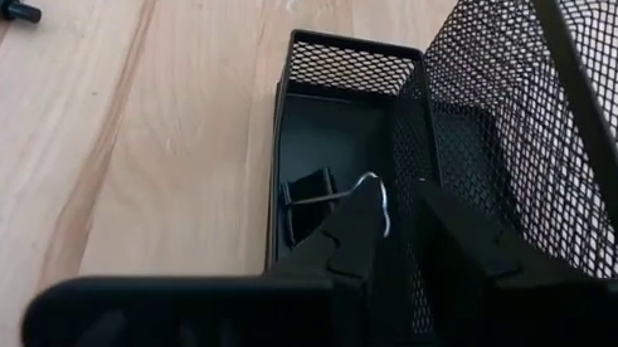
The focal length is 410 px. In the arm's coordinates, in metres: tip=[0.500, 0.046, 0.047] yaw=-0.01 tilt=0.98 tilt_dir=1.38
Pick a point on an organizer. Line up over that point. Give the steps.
Organizer: pixel (568, 110)
Spot straight below the gripper: (345, 249)
Gap right in the picture ~ 0.024 m
Gap up in the picture ~ 0.004 m
Picture right, in the arm's axes = (cos(yaw), sin(yaw)) = (cos(-0.01), sin(-0.01)) = (1.000, -0.010)
Picture up, in the arm's axes = (-sin(yaw), cos(yaw)) = (0.010, 1.000)
Move = gap right * picture right + gap up * picture up = 0.024 * (1.000, -0.010) + 0.004 * (0.010, 1.000) = (0.024, 0.004) m
Target = tip + move = (0.500, 0.046) + (0.024, 0.004) = (0.524, 0.050) m
Length of the move = sqrt(0.024**2 + 0.004**2) = 0.024 m
Already lined up (within 0.02 m)? 0.024 >= 0.02, so no
